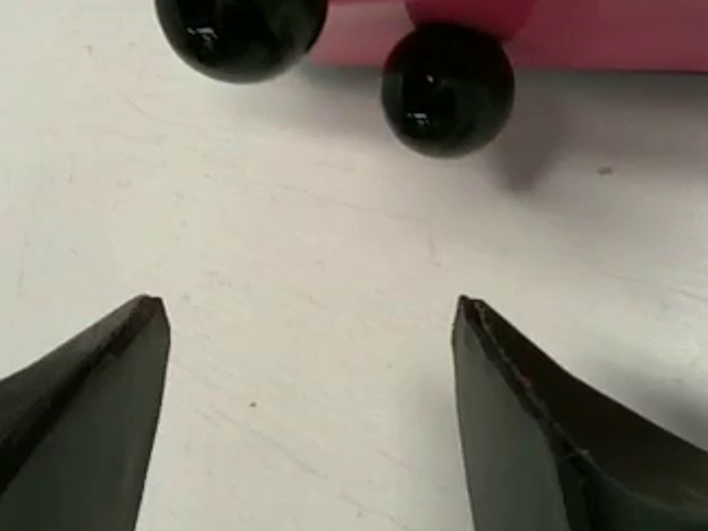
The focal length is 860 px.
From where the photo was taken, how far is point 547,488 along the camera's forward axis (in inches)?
3.26

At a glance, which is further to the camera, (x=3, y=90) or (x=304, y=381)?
(x=3, y=90)

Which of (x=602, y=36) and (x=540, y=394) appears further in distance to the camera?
(x=602, y=36)

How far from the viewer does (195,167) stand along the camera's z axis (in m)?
0.313

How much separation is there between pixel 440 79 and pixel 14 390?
0.357 feet

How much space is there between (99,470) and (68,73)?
1.067 feet

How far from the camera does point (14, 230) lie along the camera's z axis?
411 millimetres

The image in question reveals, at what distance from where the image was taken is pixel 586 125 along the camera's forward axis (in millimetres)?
204

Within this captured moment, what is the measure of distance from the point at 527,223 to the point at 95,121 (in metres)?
0.229

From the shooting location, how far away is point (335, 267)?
25.7cm

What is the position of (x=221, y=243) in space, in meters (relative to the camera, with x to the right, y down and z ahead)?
(-0.046, -0.008, 0.296)

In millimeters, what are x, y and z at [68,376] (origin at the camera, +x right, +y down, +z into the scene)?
(-35, 14, 105)

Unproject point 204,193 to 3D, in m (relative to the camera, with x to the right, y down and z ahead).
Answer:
(-0.054, -0.026, 0.307)

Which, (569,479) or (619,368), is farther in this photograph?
(619,368)

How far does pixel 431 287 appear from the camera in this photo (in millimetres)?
230

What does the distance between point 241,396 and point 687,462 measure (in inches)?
8.21

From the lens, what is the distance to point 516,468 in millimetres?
97

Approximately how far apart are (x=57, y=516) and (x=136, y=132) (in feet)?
0.887

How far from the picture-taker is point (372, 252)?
247 mm

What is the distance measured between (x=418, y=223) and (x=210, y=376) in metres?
0.098

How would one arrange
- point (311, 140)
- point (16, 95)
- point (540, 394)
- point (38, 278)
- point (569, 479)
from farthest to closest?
point (16, 95)
point (38, 278)
point (311, 140)
point (540, 394)
point (569, 479)

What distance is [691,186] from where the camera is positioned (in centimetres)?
18.4

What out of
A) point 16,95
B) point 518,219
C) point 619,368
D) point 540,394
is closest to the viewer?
point 540,394
